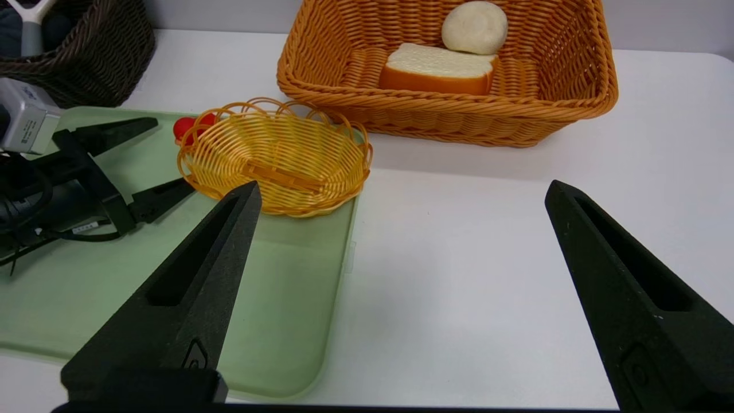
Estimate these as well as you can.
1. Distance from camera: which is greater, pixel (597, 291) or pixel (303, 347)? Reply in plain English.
Farther: pixel (303, 347)
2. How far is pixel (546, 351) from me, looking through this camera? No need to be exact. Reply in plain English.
Roughly 29 centimeters.
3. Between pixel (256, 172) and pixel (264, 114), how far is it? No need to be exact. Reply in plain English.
Close to 6 centimeters.
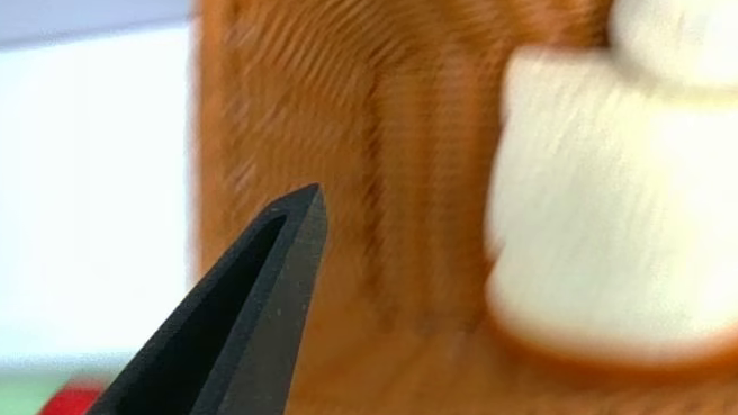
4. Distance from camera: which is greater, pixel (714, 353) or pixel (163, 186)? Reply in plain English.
Farther: pixel (163, 186)
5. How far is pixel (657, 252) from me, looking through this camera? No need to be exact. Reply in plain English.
Roughly 22 centimeters.
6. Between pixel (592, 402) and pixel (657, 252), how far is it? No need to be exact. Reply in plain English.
Close to 5 centimeters.
